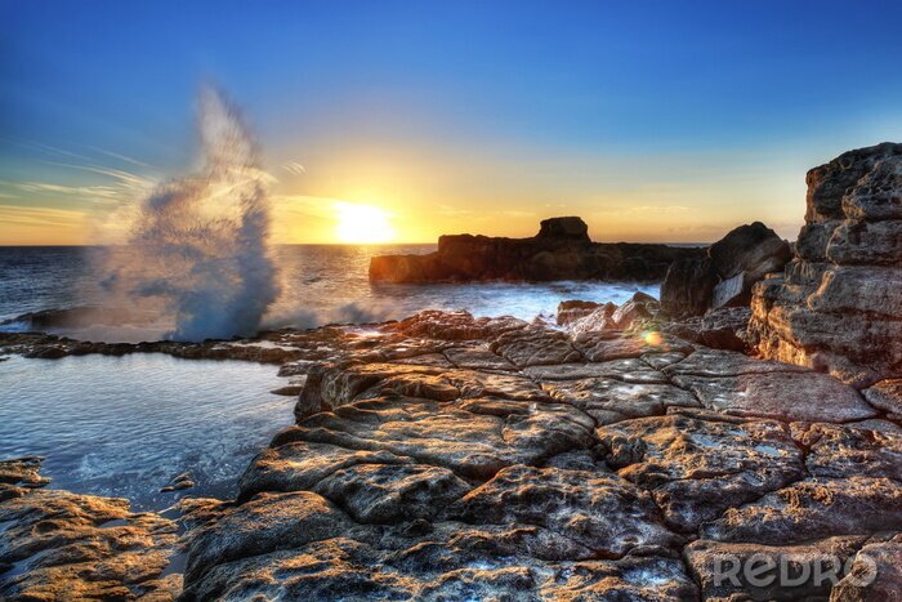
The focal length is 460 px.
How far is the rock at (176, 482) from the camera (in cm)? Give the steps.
Edge pixels: (159, 490), (194, 481)
Physical size ≈ 39.8 cm
Size in pixels = √((194 − 159)² + (490 − 481)²) = 36 px
Distance from the camera = focal length × physical size ÷ size in pixels = 460 × 39.8 ÷ 36 = 508.6 cm
